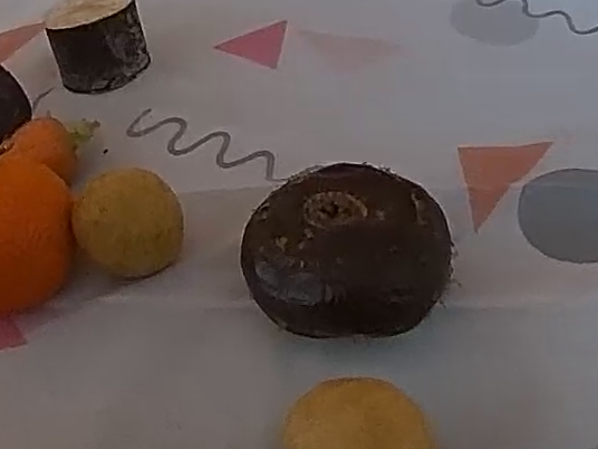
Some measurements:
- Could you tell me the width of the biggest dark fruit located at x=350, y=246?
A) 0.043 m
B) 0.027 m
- A)
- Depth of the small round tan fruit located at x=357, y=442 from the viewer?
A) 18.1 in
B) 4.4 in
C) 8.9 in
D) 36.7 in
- B)
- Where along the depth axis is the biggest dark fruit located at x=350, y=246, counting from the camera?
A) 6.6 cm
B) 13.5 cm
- B)
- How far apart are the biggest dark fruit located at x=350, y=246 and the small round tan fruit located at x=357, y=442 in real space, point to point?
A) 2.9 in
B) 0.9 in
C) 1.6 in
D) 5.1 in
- C)
